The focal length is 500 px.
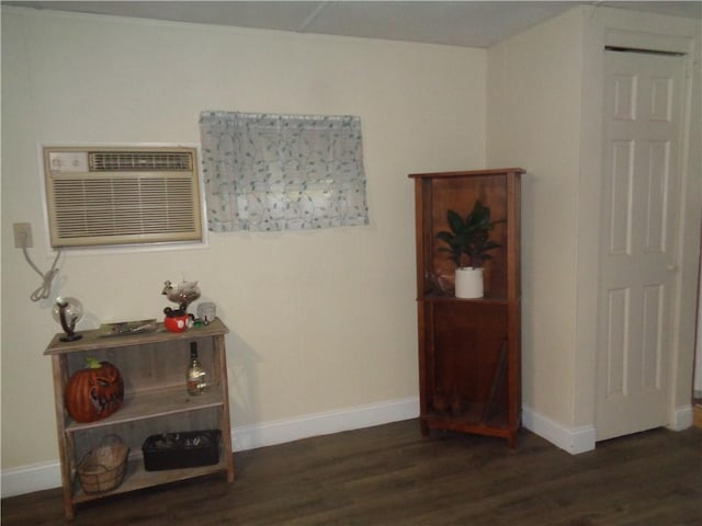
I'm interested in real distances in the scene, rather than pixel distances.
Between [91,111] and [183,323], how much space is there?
3.76ft

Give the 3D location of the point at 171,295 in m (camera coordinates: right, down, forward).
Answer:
(-0.89, 0.16, 2.47)

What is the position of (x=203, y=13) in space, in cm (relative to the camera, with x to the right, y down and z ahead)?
(-73, -123, 247)

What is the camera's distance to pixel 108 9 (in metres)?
2.38

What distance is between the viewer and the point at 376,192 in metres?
3.01

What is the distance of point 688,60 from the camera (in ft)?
9.04

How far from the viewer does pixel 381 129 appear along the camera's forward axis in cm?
299

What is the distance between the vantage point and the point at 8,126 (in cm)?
235

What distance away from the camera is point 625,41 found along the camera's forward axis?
260cm

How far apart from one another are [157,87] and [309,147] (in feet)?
2.76

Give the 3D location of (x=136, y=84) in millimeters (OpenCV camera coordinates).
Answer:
(-1084, -901, 2527)

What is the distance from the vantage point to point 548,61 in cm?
269

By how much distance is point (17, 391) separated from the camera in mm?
2465

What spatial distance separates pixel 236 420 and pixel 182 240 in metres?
1.06

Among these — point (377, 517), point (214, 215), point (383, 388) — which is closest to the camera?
point (377, 517)

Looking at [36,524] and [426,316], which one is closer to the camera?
[36,524]

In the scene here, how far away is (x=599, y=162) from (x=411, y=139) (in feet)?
3.46

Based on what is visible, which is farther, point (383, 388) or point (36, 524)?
point (383, 388)

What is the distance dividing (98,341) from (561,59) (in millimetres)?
2685

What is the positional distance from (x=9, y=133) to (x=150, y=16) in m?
0.88

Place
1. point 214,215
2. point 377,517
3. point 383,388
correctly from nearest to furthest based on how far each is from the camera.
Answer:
point 377,517 < point 214,215 < point 383,388

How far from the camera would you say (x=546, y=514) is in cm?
221
